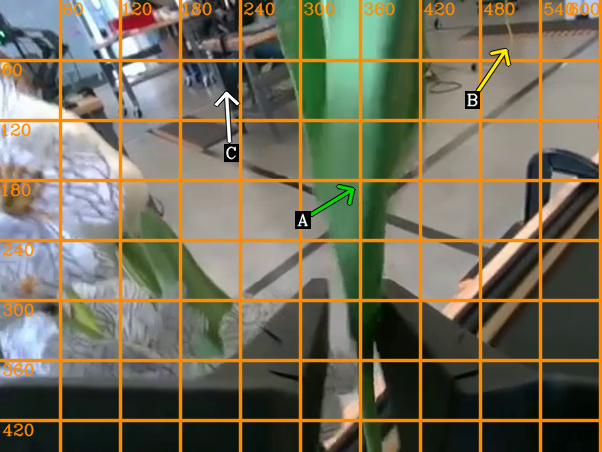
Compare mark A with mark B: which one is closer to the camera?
mark A
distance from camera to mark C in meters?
3.96 meters
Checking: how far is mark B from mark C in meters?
2.74 meters
